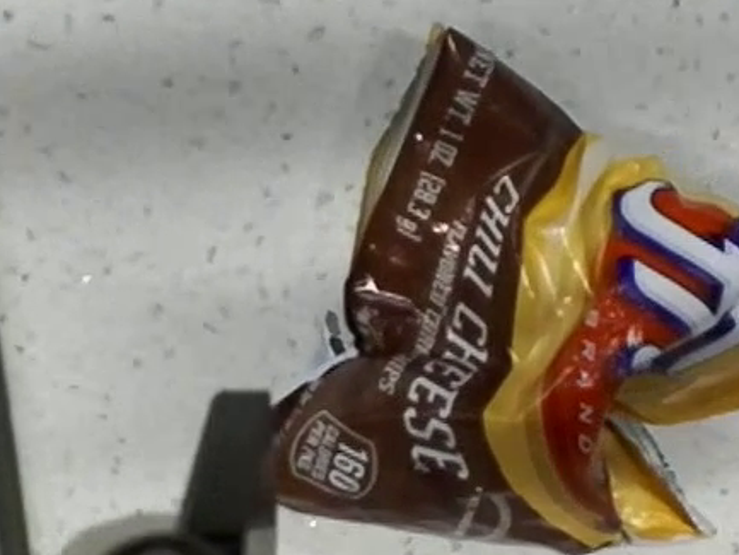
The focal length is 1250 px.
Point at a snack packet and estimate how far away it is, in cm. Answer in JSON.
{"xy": [586, 306], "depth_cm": 24.4}
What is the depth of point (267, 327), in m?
0.29
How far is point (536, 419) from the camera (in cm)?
23.9
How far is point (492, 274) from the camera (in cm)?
25.5
